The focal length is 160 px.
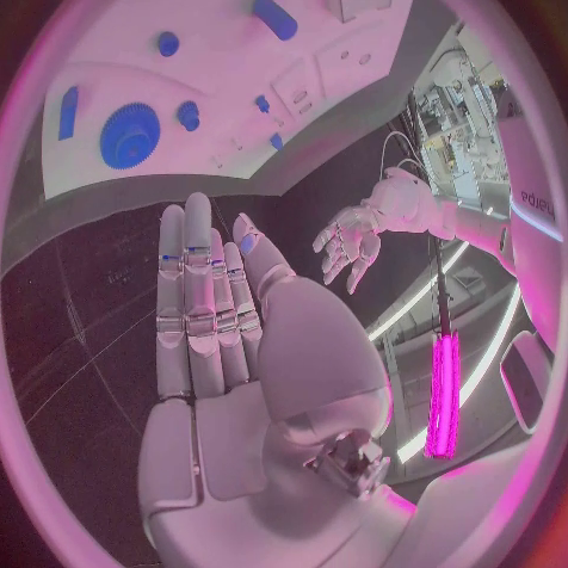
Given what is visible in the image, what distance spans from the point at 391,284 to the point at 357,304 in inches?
14.03

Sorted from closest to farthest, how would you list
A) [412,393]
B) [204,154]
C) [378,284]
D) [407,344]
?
[204,154], [378,284], [412,393], [407,344]

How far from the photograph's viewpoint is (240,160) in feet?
0.92

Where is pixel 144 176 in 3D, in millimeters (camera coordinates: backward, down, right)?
(-144, -114, -181)

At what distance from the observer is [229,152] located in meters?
0.23

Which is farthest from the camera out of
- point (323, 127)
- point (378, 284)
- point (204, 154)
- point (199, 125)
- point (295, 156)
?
point (378, 284)

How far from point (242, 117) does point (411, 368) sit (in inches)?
130.53

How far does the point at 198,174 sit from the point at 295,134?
8.67 inches

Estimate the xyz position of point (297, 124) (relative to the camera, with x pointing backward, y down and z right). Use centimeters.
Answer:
(-26.7, -26.1, 3.0)

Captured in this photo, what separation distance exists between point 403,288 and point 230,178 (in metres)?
1.52

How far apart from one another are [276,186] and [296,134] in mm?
307

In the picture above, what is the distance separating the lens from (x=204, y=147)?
185 mm

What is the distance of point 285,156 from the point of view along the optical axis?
39.3cm

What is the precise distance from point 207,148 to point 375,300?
54.60 inches

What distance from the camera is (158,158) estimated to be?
139 millimetres

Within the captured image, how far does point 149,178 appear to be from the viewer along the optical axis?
6.08 inches

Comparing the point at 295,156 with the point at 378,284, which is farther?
the point at 378,284

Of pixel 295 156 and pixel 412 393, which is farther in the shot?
pixel 412 393

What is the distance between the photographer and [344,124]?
36.1 centimetres

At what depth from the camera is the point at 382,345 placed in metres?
2.55

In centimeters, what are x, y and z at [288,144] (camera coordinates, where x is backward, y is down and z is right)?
(-33.2, -26.8, 1.2)

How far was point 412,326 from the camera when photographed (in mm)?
2645
